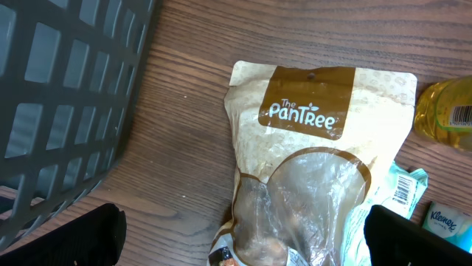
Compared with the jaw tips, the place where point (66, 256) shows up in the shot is lower.
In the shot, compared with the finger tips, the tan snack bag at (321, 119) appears higher.
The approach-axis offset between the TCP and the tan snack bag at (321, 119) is 109 mm.
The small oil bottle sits 209 mm from the gripper's fingertips.
